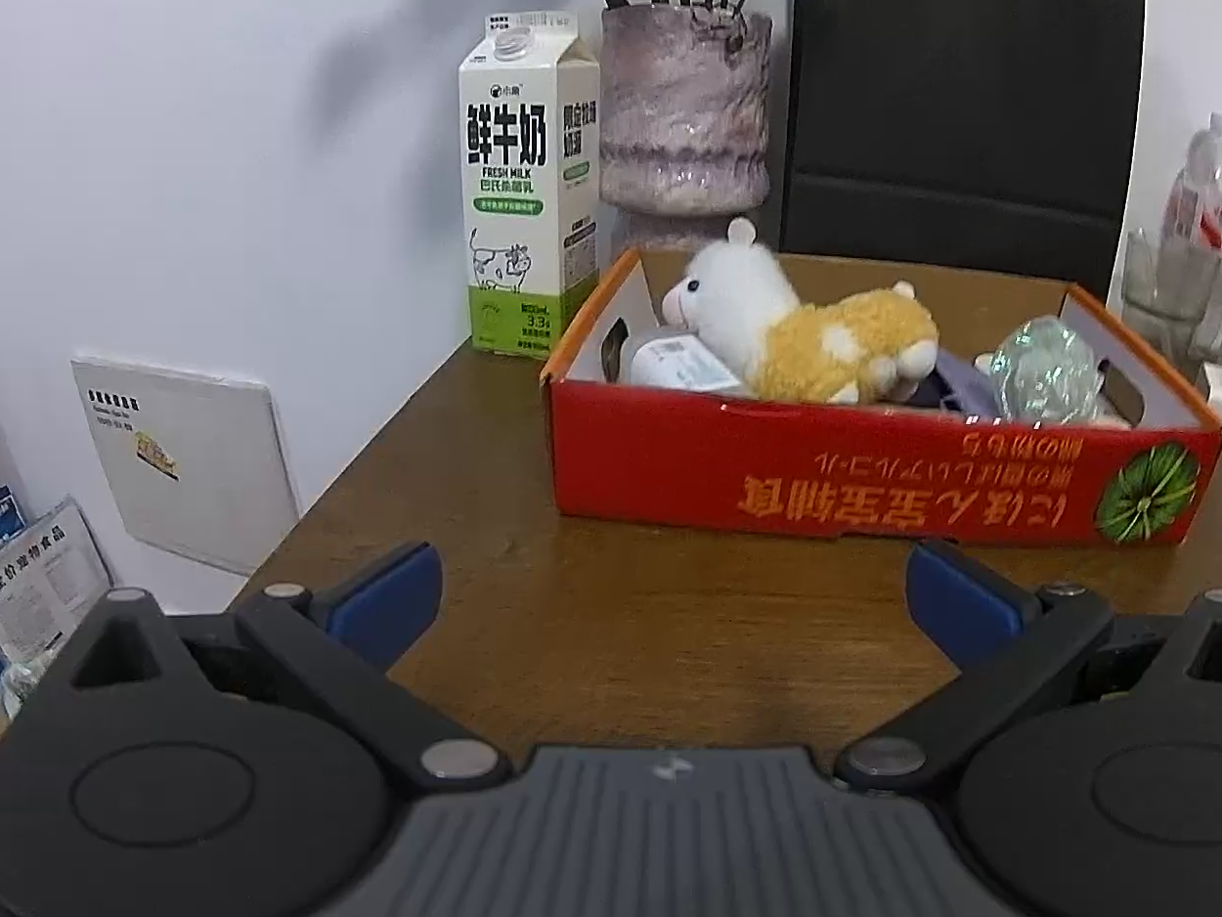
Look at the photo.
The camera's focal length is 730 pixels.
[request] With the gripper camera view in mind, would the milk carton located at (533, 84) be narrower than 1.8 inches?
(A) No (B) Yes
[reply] A
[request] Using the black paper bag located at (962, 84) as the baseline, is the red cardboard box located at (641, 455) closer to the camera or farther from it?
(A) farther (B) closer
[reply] B
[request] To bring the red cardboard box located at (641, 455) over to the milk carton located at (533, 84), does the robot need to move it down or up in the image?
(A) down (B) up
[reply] B
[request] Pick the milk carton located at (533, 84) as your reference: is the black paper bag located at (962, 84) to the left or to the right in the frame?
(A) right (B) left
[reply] A
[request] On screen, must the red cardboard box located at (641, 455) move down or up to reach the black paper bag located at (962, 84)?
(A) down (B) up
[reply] B
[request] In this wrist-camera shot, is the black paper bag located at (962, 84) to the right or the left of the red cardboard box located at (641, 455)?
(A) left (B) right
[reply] B
